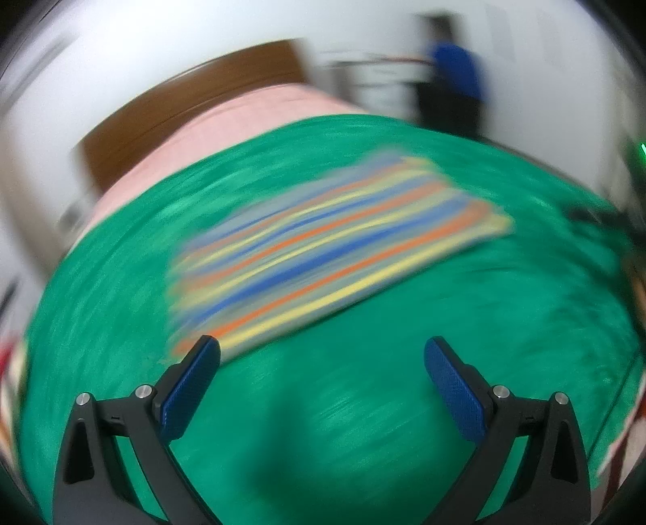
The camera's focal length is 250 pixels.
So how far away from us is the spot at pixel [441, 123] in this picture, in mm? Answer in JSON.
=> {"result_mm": 1420}
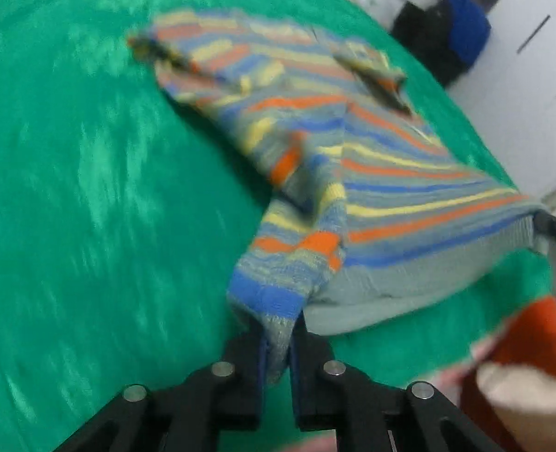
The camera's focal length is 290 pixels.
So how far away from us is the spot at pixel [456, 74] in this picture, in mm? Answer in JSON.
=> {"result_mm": 1615}
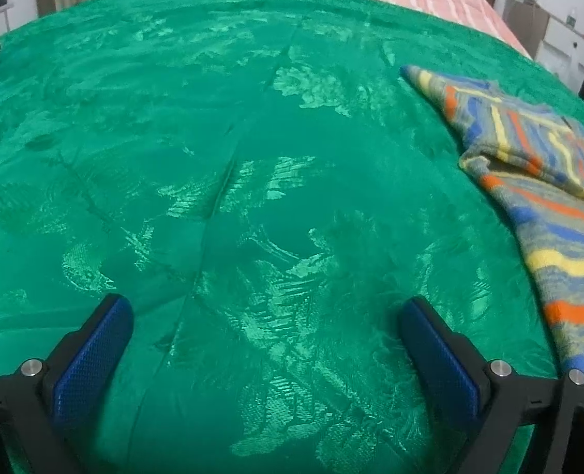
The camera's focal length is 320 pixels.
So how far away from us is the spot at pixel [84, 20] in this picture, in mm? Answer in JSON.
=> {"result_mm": 351}
